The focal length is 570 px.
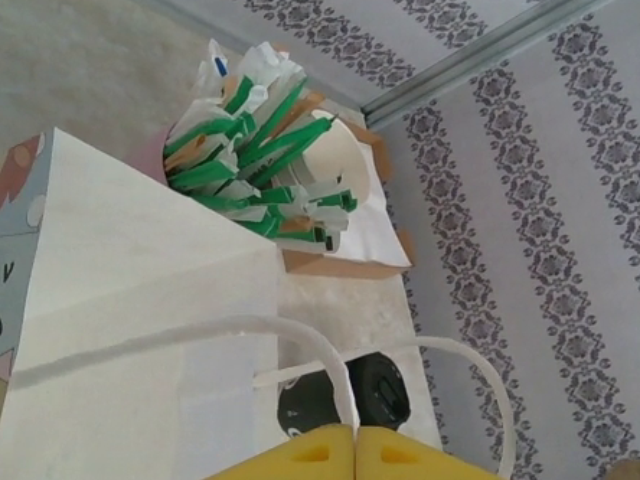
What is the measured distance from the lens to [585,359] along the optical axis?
29.41 inches

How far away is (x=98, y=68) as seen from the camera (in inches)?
22.10

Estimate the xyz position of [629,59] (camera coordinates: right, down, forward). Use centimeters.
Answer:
(42.6, -24.9, 75.8)

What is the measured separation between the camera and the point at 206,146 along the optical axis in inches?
12.79

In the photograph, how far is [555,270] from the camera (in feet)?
2.595

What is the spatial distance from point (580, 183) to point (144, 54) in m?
0.591

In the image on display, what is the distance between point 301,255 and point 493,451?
0.428 m

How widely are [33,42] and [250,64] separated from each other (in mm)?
272

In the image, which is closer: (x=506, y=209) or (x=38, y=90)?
(x=38, y=90)

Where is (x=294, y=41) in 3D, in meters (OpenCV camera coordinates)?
(-0.035, -0.282, 0.812)

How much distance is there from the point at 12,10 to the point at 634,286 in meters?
0.760

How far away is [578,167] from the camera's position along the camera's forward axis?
78.7 centimetres

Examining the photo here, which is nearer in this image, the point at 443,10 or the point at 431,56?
the point at 443,10

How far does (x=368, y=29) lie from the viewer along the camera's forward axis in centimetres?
81.7

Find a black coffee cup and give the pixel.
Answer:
[361, 395]

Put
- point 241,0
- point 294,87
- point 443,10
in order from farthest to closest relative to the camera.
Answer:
point 443,10, point 241,0, point 294,87

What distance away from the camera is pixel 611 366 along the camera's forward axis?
2.378ft

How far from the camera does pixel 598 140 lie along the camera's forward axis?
77.3 cm
